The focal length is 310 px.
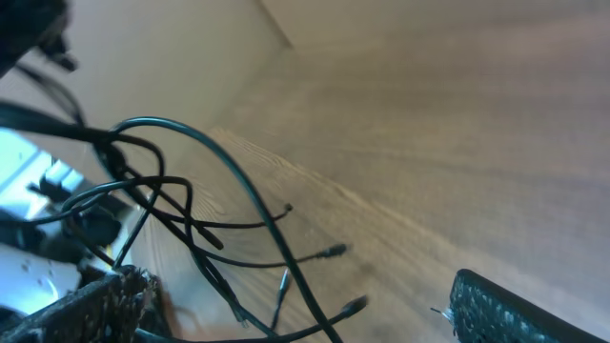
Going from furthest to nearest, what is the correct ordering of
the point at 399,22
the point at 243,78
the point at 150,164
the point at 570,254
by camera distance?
the point at 243,78
the point at 150,164
the point at 399,22
the point at 570,254

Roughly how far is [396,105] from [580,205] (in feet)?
1.009

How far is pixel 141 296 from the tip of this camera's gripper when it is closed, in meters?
0.047

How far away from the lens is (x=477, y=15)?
53.8 centimetres

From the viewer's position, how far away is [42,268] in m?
0.409

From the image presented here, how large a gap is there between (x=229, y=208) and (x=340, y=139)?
28.4cm

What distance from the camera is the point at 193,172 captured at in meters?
0.926

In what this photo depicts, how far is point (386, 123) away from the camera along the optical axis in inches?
20.65

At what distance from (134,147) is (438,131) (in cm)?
89.4

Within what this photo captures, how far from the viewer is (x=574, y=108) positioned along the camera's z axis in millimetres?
343

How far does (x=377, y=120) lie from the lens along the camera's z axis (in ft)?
1.787

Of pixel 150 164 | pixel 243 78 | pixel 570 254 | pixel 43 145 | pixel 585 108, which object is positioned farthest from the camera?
pixel 243 78

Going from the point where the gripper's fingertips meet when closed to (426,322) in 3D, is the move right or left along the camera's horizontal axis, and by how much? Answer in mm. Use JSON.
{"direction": "right", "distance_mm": 121}

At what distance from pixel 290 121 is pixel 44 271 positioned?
52.7 centimetres

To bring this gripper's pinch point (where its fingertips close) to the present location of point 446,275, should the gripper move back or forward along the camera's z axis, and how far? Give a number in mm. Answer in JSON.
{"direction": "forward", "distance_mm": 221}

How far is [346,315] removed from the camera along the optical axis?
35.5 cm

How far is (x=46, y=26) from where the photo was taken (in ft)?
0.695

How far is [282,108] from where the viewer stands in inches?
32.46

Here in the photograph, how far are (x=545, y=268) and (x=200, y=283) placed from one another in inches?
20.08

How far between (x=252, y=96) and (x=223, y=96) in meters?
0.109

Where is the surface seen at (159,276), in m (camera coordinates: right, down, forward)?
(-0.307, 0.230, 0.662)

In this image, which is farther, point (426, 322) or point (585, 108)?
point (585, 108)

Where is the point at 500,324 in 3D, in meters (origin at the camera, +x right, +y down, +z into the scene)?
(0.047, 0.036, 0.072)

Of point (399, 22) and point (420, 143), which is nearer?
point (420, 143)

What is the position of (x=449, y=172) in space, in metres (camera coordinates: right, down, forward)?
(0.185, 0.004, 0.390)

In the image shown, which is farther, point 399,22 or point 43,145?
point 43,145

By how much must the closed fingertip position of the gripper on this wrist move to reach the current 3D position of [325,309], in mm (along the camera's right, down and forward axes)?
(28, 135, 283)
